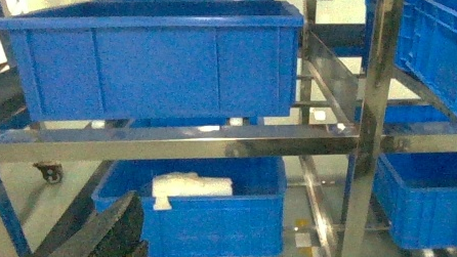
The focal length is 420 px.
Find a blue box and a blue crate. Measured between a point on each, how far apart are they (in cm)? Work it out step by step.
Blue box: at (427, 193), depth ≈ 92.2 cm
Blue crate: at (159, 57), depth ≈ 65.6 cm
Difference in the image plane ≈ 58.7 cm
Depth difference = 92.2 − 65.6 = 26.6 cm
Straight-line distance = √(difference in the image plane² + depth difference²) = √(58.7² + 26.6²) = 64.4 cm
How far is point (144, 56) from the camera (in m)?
0.654
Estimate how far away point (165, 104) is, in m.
0.691
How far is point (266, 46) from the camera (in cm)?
64.9
